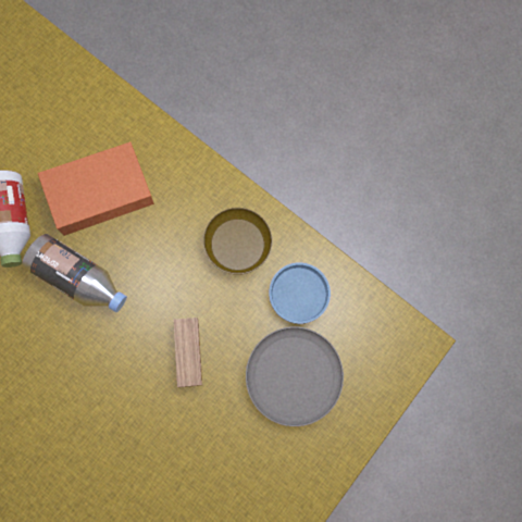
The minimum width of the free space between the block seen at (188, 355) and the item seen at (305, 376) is 6.8 cm.
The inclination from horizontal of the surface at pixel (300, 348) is 0 deg.
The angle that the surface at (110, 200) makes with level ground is 0 deg.
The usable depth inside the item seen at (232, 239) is 2.6 cm.
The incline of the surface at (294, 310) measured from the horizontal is 0 deg.
